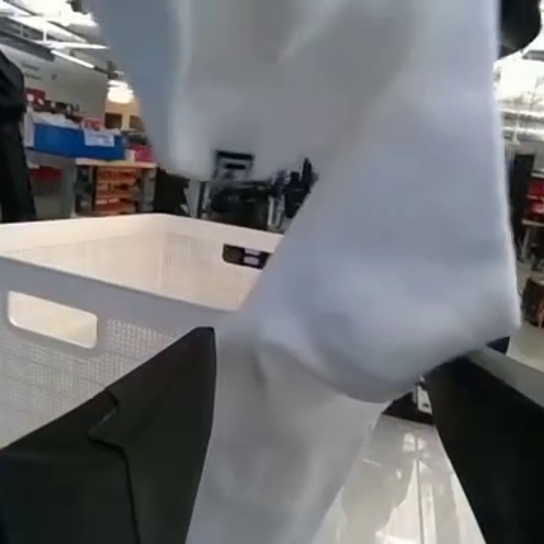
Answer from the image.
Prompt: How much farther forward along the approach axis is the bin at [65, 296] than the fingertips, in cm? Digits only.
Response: 22.2

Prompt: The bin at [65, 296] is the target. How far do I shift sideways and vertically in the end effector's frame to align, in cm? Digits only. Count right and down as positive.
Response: (-15.8, 8.5)

